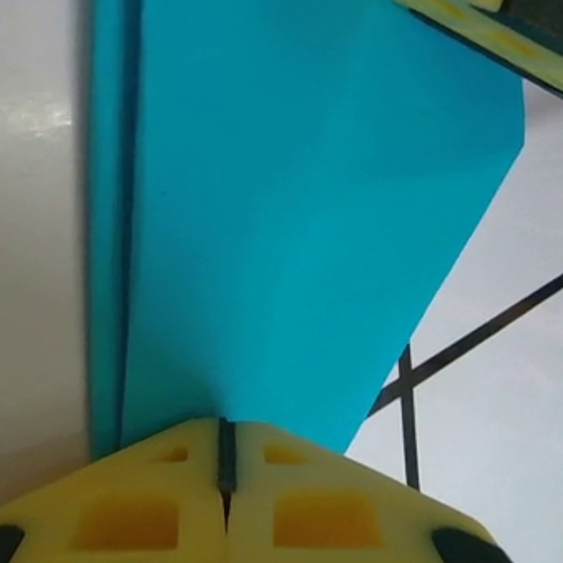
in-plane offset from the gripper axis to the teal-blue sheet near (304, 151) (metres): right by 0.012 / up by 0.036
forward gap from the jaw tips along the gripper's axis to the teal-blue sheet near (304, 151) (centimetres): 2.6
